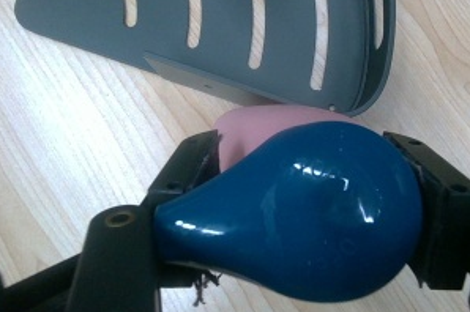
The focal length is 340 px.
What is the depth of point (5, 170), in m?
0.204
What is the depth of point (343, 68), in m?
0.214
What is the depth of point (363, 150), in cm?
7.5
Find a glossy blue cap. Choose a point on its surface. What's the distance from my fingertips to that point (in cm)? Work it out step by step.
Where the fingertips would meet: at (291, 162), depth ≈ 11.2 cm
Glossy blue cap: at (300, 222), depth ≈ 7.1 cm
Ahead = object depth - fingertip depth = 7.1 - 11.2 = -4.1 cm
Right of the fingertips ≈ -0.1 cm
Down from the fingertips ≈ 1.0 cm
Distance = √(ahead² + right² + down²) = √((-4.1)² + (-0.1)² + 1.0²) = 4.2 cm
